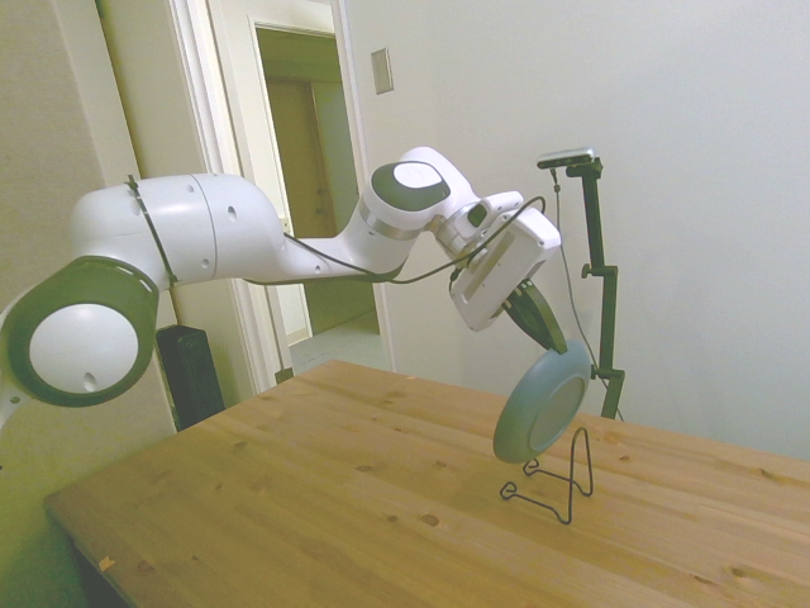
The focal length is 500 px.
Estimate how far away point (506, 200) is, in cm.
61.0
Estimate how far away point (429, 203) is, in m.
0.627
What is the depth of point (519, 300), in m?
0.635
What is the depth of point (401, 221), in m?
0.621
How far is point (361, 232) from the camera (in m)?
0.657
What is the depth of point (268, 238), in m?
0.526
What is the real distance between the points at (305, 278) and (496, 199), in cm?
26.1
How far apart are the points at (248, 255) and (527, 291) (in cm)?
33.5
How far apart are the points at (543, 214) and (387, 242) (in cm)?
19.8
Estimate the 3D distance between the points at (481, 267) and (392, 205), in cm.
15.0
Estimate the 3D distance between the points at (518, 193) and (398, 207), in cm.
15.4
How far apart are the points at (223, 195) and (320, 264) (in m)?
0.183
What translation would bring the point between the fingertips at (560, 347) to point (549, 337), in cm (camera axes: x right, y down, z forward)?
-1.4, -1.3, -0.6
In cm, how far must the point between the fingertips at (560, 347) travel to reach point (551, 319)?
3.6
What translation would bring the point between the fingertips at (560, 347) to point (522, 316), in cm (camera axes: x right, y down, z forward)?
-4.2, -3.9, 2.1
